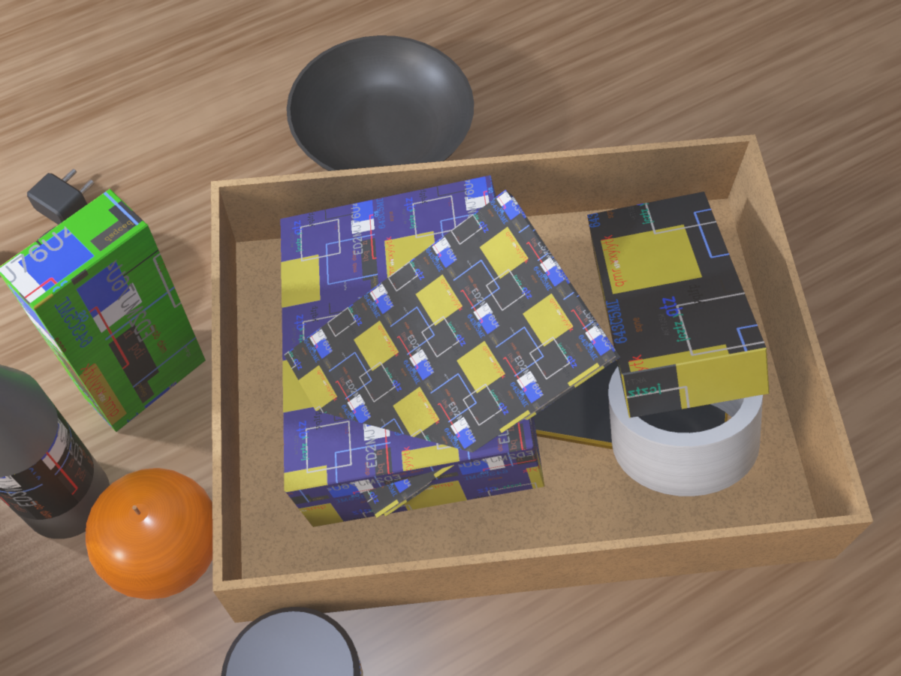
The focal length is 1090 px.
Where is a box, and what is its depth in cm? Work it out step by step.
Position in the image: (676, 307)
Edges: (608, 319), (742, 290)
Apparent span = sqrt((742 - 608)**2 + (319 - 290)**2) = 137 px
Actual span ~ 8.8 cm
Distance from the camera = focal length * actual span / apparent span = 1090 * 8.8 / 137 = 70.0 cm
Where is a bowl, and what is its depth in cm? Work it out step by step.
Position in the image: (380, 104)
Edges: (287, 109), (471, 93)
Apparent span = sqrt((471 - 287)**2 + (109 - 93)**2) = 185 px
Actual span ~ 14.9 cm
Distance from the camera = focal length * actual span / apparent span = 1090 * 14.9 / 185 = 87.8 cm
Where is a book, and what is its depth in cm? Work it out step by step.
Position in the image: (456, 342)
Edges: (348, 419), (564, 272)
Apparent span = sqrt((564 - 348)**2 + (419 - 272)**2) = 261 px
Actual span ~ 16.4 cm
Distance from the camera = focal length * actual span / apparent span = 1090 * 16.4 / 261 = 68.5 cm
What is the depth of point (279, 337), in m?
0.808
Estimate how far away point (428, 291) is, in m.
0.678
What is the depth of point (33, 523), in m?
0.712
